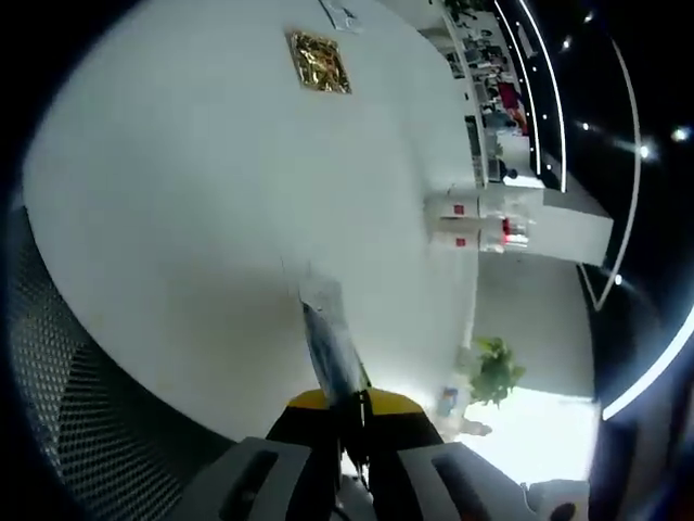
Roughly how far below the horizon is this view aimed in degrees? 37°
